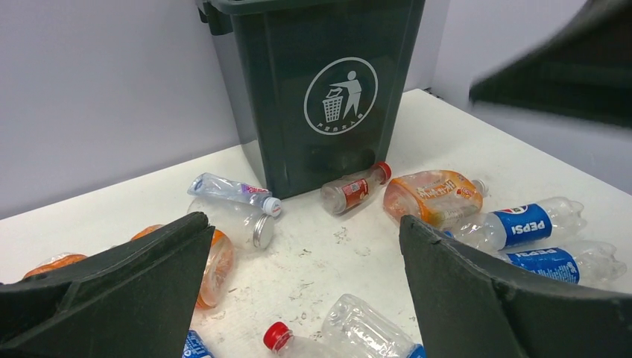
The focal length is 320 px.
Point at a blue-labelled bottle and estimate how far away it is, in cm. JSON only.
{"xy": [507, 227], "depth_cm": 47.8}
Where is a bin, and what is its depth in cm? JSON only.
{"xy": [314, 55], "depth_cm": 43.2}
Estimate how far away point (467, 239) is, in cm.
49.1
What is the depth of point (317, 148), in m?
0.549
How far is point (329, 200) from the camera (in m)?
0.570
